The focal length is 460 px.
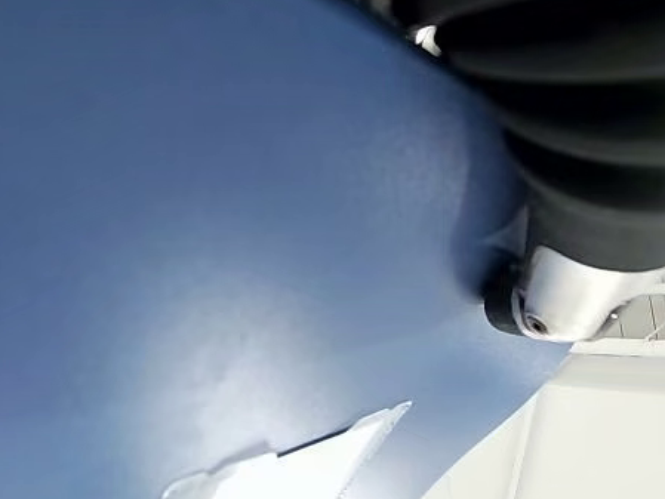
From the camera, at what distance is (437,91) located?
7.2cm

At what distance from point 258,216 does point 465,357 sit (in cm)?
9.5

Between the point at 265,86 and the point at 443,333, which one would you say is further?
the point at 443,333

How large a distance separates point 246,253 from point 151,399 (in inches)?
1.38

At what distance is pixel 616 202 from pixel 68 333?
8.7 cm

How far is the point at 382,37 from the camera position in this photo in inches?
2.55

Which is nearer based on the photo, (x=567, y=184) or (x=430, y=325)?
(x=567, y=184)

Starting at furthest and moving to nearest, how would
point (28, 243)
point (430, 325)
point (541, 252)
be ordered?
point (430, 325), point (541, 252), point (28, 243)

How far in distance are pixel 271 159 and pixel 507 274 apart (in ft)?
0.261

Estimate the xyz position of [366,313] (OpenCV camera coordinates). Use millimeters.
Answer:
(8, 15, 108)

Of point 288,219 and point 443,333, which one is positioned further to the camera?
point 443,333

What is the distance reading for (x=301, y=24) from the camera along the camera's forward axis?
0.212ft

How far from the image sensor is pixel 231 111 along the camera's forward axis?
0.067 metres

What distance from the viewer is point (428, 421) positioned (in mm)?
158

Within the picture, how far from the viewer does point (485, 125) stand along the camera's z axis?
3.15 inches

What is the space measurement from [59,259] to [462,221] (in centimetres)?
7.5

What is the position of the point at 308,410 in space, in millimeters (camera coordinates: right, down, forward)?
(-6, 42, 118)

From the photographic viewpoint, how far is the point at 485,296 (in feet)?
0.423

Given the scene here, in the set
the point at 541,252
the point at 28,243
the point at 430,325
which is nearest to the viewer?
the point at 28,243

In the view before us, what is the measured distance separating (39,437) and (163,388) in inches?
0.83

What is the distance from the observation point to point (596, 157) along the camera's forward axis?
0.066 m

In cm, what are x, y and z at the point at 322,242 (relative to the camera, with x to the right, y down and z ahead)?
(-0.2, -0.1, 8.9)

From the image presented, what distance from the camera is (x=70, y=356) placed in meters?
0.076
